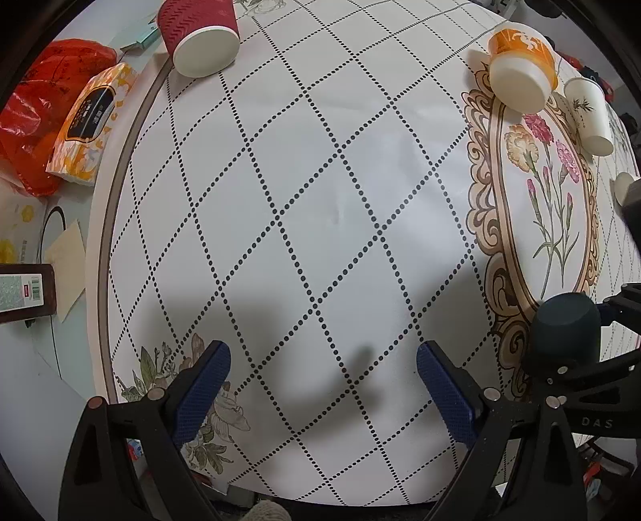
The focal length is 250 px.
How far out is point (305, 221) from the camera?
0.154 m

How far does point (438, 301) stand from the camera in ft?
0.491

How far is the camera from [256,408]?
0.157m

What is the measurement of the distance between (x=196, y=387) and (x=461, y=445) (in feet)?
0.696

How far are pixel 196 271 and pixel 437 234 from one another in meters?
0.167

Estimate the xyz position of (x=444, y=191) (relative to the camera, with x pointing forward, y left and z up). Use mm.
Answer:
(148, -85, 55)

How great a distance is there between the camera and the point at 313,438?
15.5 centimetres

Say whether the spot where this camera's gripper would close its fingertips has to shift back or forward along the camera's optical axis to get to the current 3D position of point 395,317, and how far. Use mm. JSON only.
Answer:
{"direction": "forward", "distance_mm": 21}

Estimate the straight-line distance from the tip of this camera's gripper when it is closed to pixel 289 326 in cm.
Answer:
3.2

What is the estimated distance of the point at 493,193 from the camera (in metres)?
0.146

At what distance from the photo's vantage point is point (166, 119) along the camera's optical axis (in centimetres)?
16.0

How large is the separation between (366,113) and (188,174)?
141 millimetres

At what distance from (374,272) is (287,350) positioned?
0.076 meters

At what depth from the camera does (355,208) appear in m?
0.152

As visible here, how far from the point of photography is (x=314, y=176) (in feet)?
0.503

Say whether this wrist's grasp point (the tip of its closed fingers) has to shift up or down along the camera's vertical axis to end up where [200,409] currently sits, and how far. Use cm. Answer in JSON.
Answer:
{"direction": "down", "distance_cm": 1.8}

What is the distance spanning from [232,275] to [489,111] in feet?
0.826

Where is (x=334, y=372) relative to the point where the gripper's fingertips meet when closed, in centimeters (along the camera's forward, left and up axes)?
(2.3, -0.9, -3.2)

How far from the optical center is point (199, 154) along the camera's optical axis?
15.8 cm

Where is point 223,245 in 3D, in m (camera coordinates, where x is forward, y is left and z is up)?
(0.157, 0.067, 0.018)

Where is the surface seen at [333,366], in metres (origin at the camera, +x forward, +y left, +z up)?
(0.154, -0.008, -0.063)

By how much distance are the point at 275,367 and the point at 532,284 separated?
20.9 centimetres
